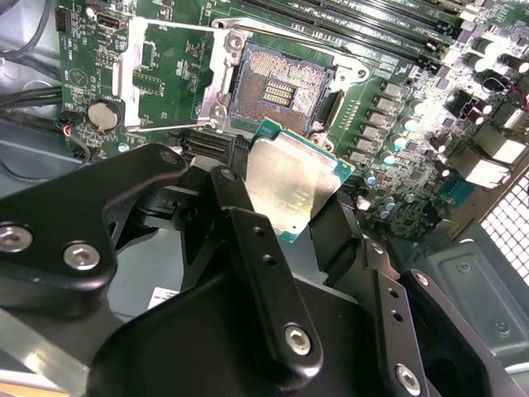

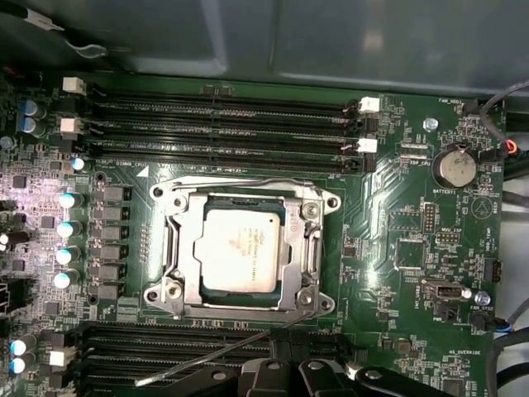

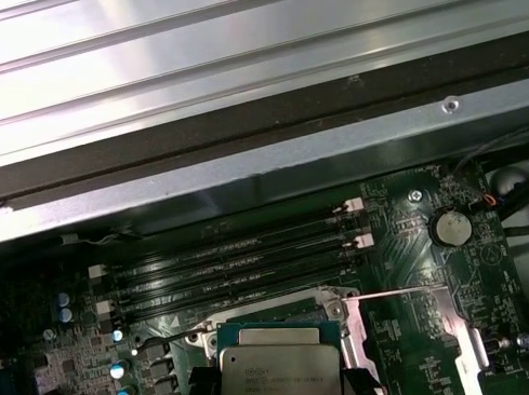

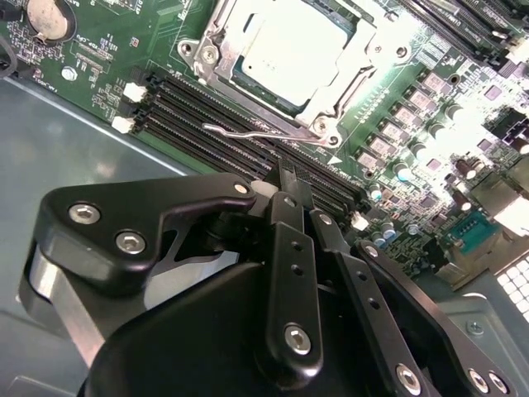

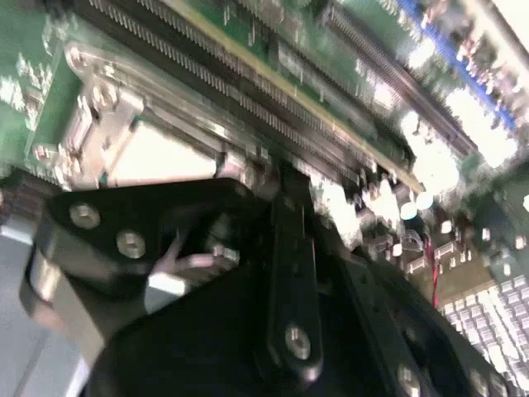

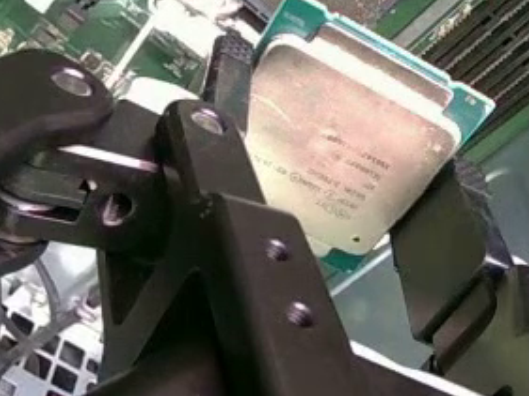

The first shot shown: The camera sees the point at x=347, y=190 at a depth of two hundred sixty millimetres.
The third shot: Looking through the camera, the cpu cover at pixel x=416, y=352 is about two hundred forty-four millimetres away.
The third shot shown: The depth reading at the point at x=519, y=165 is two hundred seventy-three millimetres.
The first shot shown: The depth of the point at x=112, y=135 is two hundred forty-two millimetres.
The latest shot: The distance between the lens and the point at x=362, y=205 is one hundred fifty-six millimetres.
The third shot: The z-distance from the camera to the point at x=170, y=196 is one hundred six millimetres.
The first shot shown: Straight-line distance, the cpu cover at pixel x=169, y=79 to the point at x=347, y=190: one hundred fifty-four millimetres.
